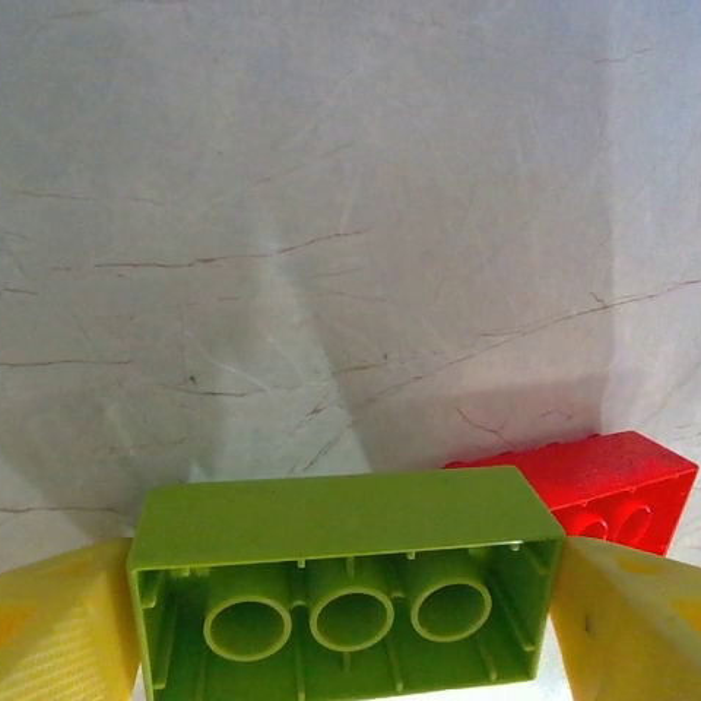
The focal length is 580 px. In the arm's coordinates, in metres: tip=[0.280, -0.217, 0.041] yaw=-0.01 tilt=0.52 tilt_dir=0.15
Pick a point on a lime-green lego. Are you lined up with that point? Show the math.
Lime-green lego: pixel (339, 561)
Going straight down, the gripper lands at: (348, 569)
Offset right in the picture ≈ -0.004 m
Offset up in the picture ≈ 0.007 m
Picture right, in the arm's axes = (cos(yaw), sin(yaw)) = (cos(-0.01), sin(-0.01)) = (1.000, -0.010)
Picture up, in the arm's axes = (-sin(yaw), cos(yaw)) = (0.010, 1.000)
Move = offset right * picture right + offset up * picture up = -0.004 * (1.000, -0.010) + 0.007 * (0.010, 1.000) = (-0.004, 0.007) m
Target = tip + move = (0.280, -0.217) + (-0.004, 0.007) = (0.276, -0.210) m
Length of the move = sqrt((-0.004)^2 + 0.007^2) = 0.008 m
Lined up (within 0.02 m)? 0.008 < 0.02, so yes
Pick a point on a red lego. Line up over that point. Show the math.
Red lego: pixel (600, 489)
Going straight down, the gripper lands at: (348, 569)
Offset right in the picture ≈ 0.062 m
Offset up in the picture ≈ -0.005 m (measured parallel to the ground, though from here the point appears above the landing spot)
Picture right, in the arm's axes = (cos(yaw), sin(yaw)) = (cos(-0.01), sin(-0.01)) = (1.000, -0.010)
Picture up, in the arm's axes = (-sin(yaw), cos(yaw)) = (0.010, 1.000)
Move = offset right * picture right + offset up * picture up = 0.062 * (1.000, -0.010) + (-0.005) * (0.010, 1.000) = (0.062, -0.006) m
Target = tip + move = (0.280, -0.217) + (0.062, -0.006) = (0.342, -0.223) m
Length of the move = sqrt(0.062^2 + (-0.006)^2) = 0.062 m
Lined up already (within 0.02 m)? 0.062 >= 0.02, so no
